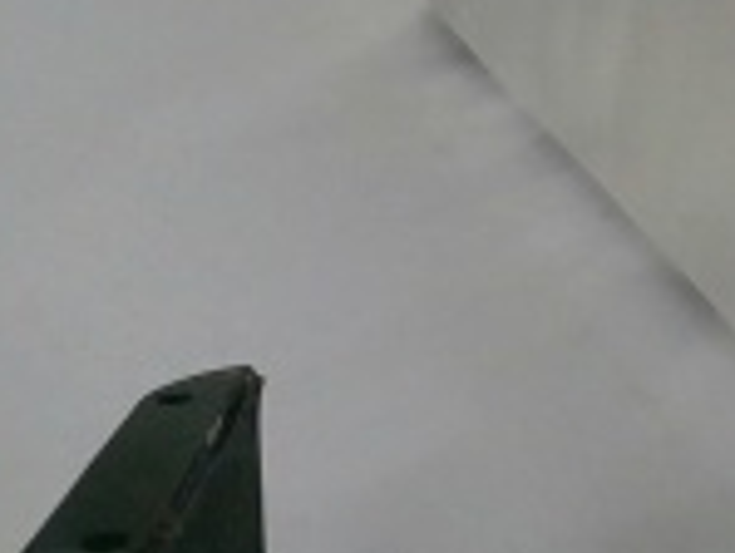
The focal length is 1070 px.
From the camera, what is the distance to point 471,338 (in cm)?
19.4

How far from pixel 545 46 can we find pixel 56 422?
11.5 cm

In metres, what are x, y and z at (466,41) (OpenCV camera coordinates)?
(0.022, -0.051, 0.244)

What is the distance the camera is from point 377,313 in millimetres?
198

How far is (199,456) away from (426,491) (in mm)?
92

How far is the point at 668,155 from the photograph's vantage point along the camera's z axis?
187 millimetres

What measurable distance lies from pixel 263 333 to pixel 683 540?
0.269 ft

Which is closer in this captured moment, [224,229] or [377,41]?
[224,229]

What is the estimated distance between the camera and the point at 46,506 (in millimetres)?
175

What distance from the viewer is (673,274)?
0.662 ft

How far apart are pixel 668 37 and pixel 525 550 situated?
85mm

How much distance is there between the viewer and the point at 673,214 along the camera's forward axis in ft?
0.63

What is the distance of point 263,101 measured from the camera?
240 millimetres

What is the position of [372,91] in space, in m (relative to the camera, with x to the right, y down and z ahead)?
(0.002, -0.040, 0.240)

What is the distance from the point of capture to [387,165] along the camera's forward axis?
0.23 meters

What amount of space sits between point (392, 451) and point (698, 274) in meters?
0.07

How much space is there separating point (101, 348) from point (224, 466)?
0.370ft

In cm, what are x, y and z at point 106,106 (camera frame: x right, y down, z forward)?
(-5.6, -3.6, 24.1)

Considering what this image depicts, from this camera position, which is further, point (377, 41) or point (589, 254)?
point (377, 41)

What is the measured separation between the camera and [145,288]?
0.20 metres
